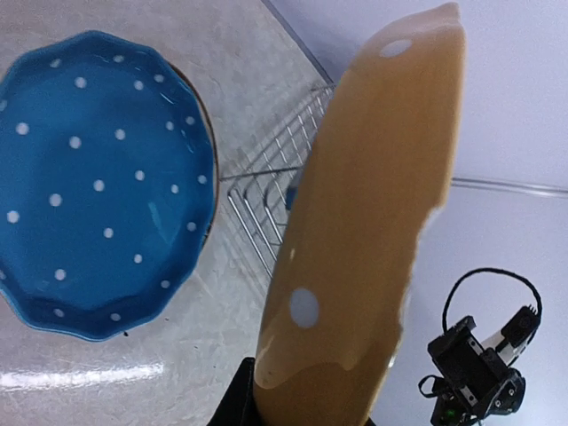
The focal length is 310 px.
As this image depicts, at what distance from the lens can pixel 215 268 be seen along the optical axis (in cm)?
32.5

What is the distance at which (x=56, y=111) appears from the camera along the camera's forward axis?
14.3 centimetres

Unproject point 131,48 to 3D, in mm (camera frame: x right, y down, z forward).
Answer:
(-101, -109, 170)

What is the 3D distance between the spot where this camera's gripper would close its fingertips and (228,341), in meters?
0.288

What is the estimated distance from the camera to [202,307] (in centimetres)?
31.4

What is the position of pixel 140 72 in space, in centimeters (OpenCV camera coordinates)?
(-10.3, -10.1, 19.2)

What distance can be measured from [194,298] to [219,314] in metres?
0.048

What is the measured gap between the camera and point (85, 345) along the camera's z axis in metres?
0.200

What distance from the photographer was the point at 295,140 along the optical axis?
1.422 feet

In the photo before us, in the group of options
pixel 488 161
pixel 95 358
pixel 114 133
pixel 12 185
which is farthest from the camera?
pixel 488 161

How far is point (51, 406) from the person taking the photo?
16.7cm

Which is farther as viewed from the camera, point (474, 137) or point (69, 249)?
point (474, 137)

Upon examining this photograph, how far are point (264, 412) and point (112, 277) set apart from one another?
6.69 inches

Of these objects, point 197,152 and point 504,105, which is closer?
point 197,152

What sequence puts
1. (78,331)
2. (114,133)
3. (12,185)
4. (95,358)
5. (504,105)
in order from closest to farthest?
1. (12,185)
2. (78,331)
3. (114,133)
4. (95,358)
5. (504,105)

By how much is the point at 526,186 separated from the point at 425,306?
0.484m

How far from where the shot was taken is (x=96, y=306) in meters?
0.178

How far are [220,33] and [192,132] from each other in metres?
0.130

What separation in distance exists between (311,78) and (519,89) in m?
0.354

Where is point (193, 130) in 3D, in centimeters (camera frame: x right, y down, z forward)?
(-7.4, -6.7, 24.1)

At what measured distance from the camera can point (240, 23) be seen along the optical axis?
0.309 m

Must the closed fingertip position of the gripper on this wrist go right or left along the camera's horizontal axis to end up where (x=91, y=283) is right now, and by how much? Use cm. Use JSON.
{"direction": "left", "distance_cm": 12.7}

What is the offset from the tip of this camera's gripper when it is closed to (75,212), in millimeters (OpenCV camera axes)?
(-130, -51, 69)

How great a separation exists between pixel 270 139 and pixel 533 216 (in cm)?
85.4

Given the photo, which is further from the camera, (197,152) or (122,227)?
(197,152)

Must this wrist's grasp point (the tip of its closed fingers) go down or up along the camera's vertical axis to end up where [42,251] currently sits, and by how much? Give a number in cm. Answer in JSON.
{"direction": "up", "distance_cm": 2.9}

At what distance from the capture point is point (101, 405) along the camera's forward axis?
20.9 cm
